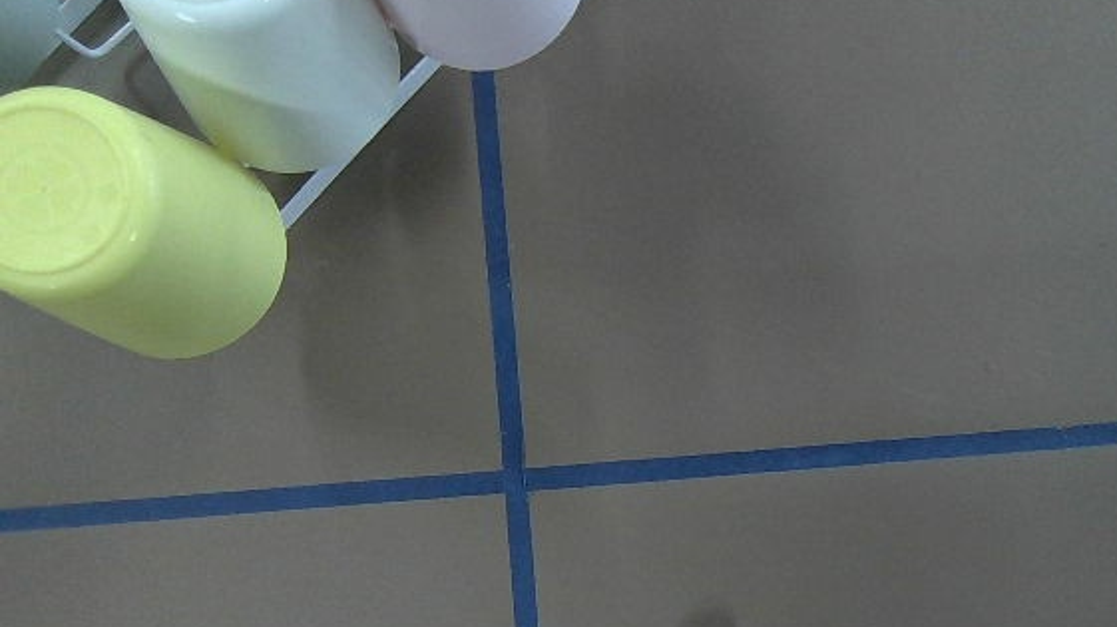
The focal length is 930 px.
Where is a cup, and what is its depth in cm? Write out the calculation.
Position in the image: (140, 235)
Edge pixels: (80, 326), (169, 128)
Size in the image = √((169 − 80)² + (326 − 128)²) = 217 px
Real size ≈ 6.2 cm
Depth = focal length × real size / size in the image = 930 × 6.2 / 217 = 26.6 cm
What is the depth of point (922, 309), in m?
0.395
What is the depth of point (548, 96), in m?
0.396
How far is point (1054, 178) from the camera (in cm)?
39.4
